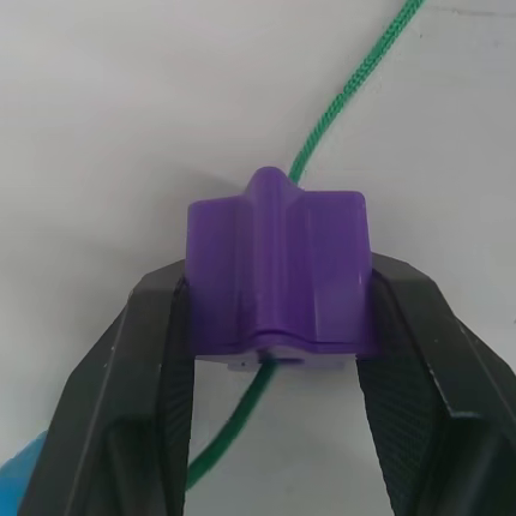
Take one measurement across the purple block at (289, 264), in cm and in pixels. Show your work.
Physical size ≈ 3.1 cm
Edge pixels: (186, 264), (370, 264)
Size in pixels = 370 - 186 = 184 px
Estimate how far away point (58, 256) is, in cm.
11.6
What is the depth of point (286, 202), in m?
0.08
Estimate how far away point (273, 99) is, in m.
0.12
